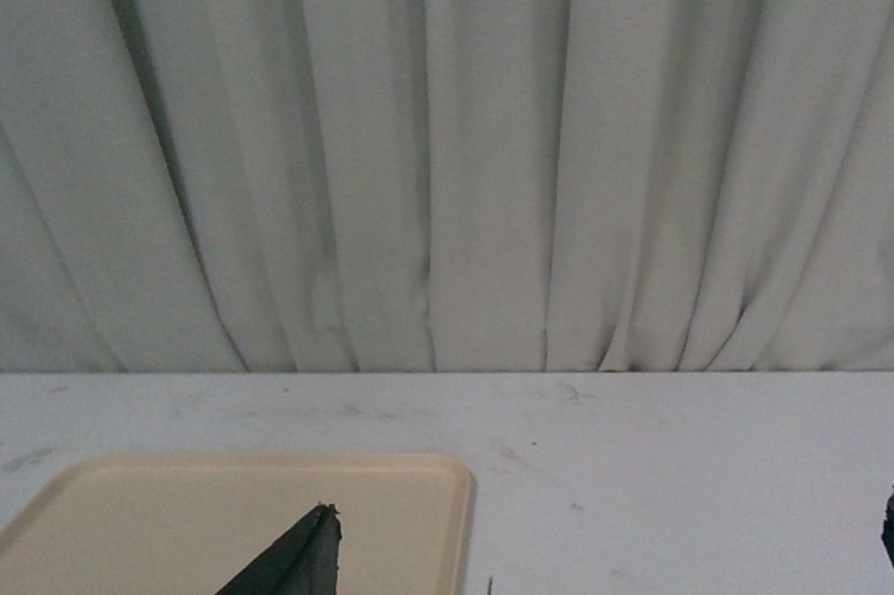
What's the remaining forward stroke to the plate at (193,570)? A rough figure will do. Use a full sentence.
The approach-axis offset between the TCP and the plate at (193,570) is 22 cm.
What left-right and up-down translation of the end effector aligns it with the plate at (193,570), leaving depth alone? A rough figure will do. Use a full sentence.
Lining up the fingers on the plate at (193,570) means moving them 22 cm to the left and 26 cm down.
